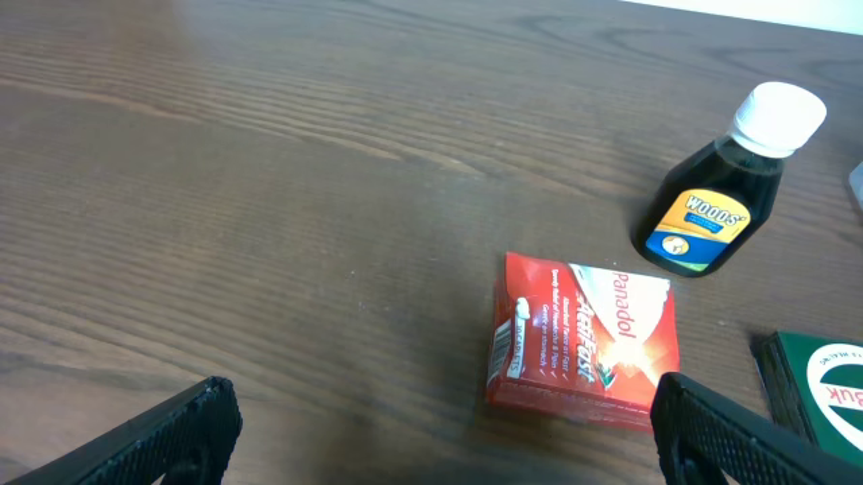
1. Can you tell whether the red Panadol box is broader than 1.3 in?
yes
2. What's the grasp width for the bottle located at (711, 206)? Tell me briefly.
Around 1.8 in across.
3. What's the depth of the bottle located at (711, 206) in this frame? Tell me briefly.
Roughly 8.7 in from the viewpoint.
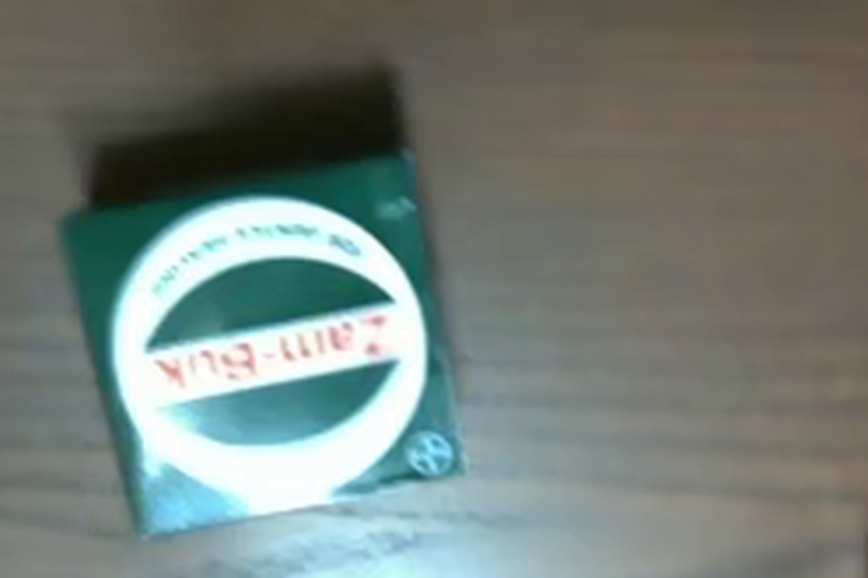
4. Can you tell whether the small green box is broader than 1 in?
yes
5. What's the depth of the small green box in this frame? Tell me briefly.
Roughly 7.8 in from the viewpoint.
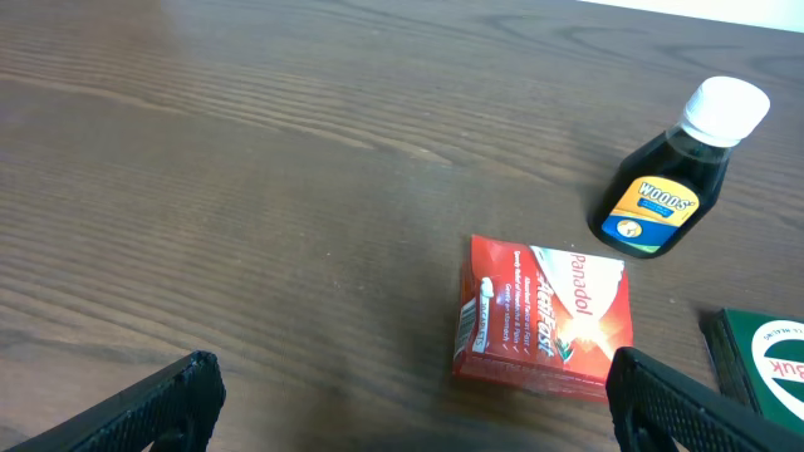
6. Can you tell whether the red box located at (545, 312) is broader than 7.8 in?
no
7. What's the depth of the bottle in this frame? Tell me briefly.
Roughly 8.8 in from the viewpoint.
